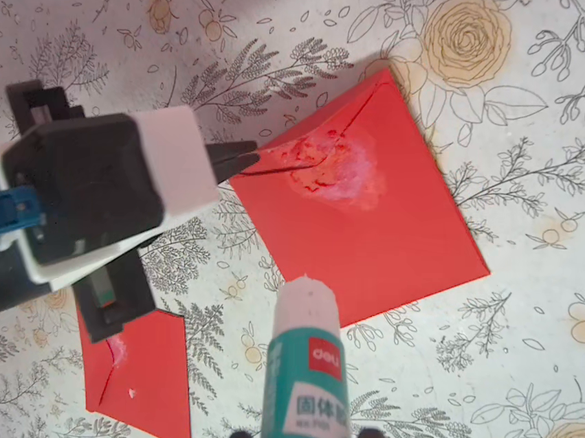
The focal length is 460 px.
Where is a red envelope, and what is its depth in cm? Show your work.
Pixel: (345, 196)
Edges: (306, 118), (399, 305)
Size in the image = √((399 - 306)² + (305 - 118)²) = 209 px
True size ≈ 10.7 cm
Depth = focal length · true size / size in the image = 460 · 10.7 / 209 = 23.6 cm
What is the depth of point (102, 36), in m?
0.295
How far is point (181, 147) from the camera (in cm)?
16.8
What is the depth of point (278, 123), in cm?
25.7
